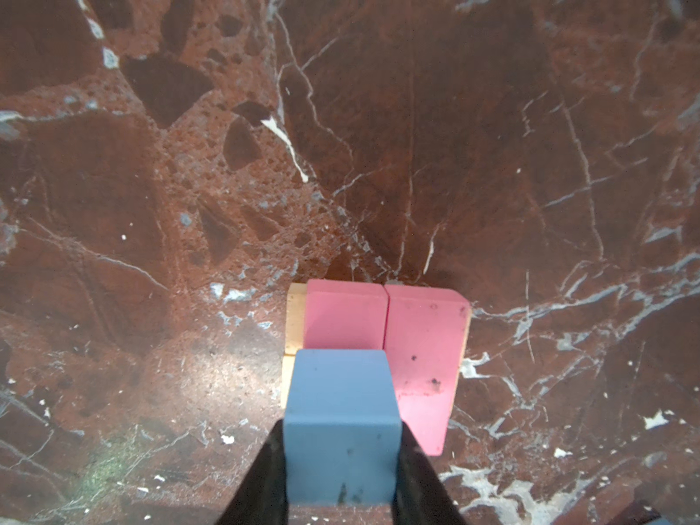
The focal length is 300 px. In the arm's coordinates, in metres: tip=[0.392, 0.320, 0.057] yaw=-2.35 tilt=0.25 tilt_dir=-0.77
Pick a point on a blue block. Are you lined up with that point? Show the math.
Blue block: at (343, 425)
Going straight down, the gripper lands at: (333, 434)
Error right in the picture ≈ 0.003 m
Error up in the picture ≈ 0.017 m
Picture right, in the arm's axes = (cos(yaw), sin(yaw)) = (cos(-2.35), sin(-2.35)) = (-0.703, -0.711)
Picture up, in the arm's axes = (-sin(yaw), cos(yaw)) = (0.711, -0.703)
Move = error right × picture right + error up × picture up = 0.003 × (-0.703, -0.711) + 0.017 × (0.711, -0.703) = (0.010, -0.014) m
Target = tip + move = (0.392, 0.320) + (0.010, -0.014) = (0.402, 0.306) m
Distance to move = √(0.010² + (-0.014)²) = 0.017 m
Lined up (within 0.02 m)? 0.017 < 0.02, so yes
